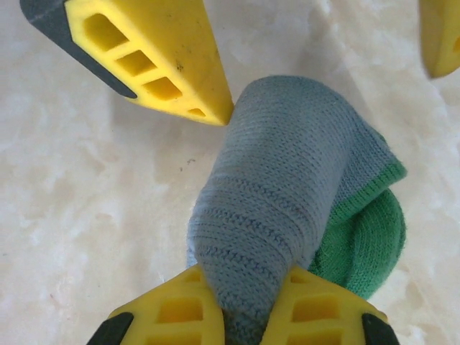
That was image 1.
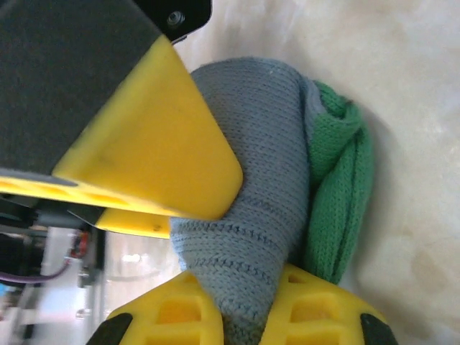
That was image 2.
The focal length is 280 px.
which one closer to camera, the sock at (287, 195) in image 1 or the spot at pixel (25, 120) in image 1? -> the sock at (287, 195) in image 1
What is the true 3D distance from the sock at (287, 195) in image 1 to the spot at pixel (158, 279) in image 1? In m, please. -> 0.069m
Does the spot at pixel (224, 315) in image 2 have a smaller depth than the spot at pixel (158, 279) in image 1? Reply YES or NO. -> YES
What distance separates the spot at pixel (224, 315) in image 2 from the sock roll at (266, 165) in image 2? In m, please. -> 0.037m
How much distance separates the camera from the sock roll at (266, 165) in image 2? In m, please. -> 0.075m
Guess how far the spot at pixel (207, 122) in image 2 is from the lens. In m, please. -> 0.063m
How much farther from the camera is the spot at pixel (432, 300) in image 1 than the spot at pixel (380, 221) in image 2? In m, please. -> 0.033m
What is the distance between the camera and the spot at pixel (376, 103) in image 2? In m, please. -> 0.093m
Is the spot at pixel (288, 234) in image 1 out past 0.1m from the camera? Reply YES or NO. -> NO
